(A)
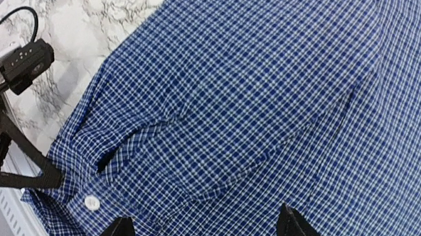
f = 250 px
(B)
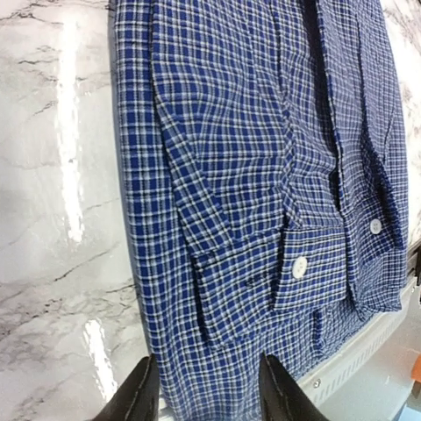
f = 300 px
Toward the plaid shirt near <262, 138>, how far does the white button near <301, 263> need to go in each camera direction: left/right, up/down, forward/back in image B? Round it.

left: 3cm; up: 6cm; back: 2cm

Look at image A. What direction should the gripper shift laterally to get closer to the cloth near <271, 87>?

right

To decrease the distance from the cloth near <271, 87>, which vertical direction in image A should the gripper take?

up

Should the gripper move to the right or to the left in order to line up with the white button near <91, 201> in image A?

left

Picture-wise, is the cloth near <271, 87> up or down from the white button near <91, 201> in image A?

up

